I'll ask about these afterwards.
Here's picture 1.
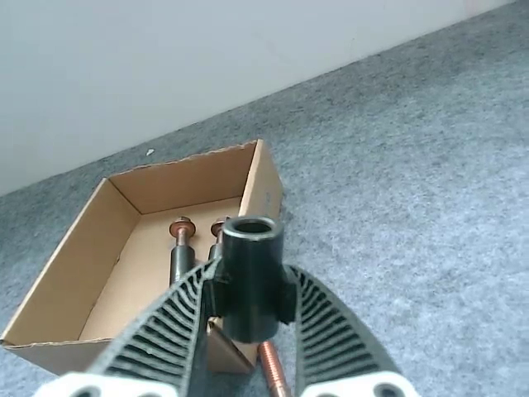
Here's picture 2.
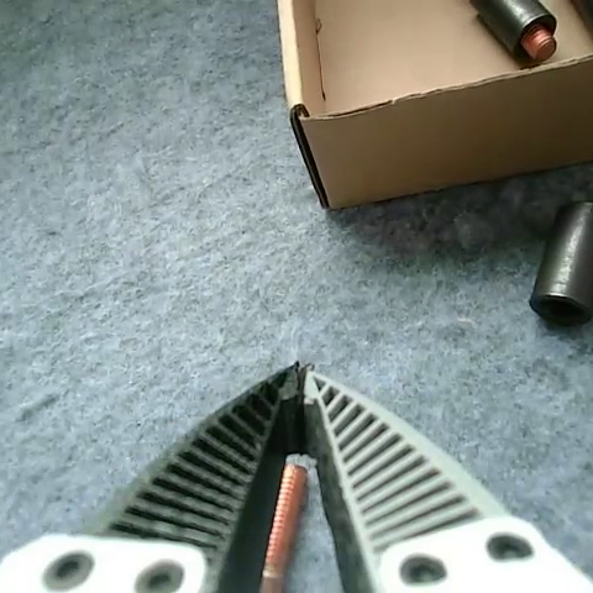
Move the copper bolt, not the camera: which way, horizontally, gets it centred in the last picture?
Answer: Left.
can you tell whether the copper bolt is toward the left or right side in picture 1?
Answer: Left.
